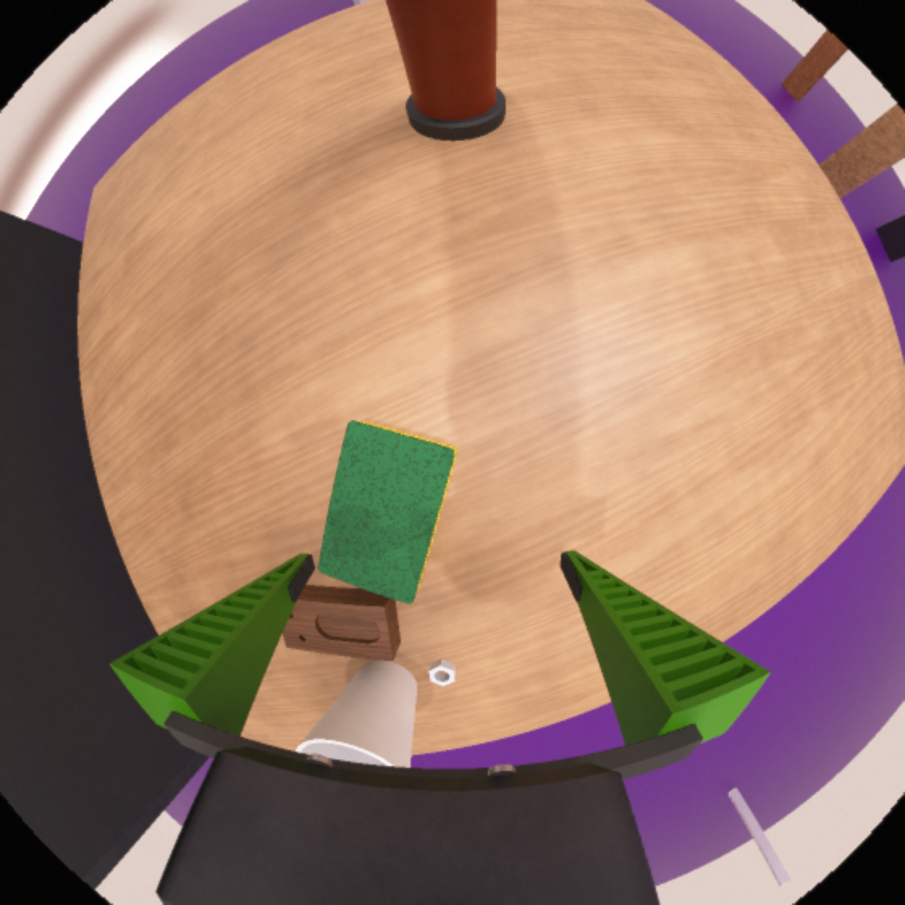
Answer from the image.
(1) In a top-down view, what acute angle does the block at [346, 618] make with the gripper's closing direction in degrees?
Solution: 2
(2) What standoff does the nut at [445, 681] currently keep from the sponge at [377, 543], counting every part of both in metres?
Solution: 0.069
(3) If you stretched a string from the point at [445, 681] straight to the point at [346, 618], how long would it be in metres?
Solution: 0.095
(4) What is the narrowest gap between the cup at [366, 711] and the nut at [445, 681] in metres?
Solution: 0.016
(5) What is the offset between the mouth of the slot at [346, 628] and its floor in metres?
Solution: 0.005
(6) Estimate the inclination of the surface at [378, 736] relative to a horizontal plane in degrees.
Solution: 84
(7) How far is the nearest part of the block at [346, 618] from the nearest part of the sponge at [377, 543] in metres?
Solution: 0.009
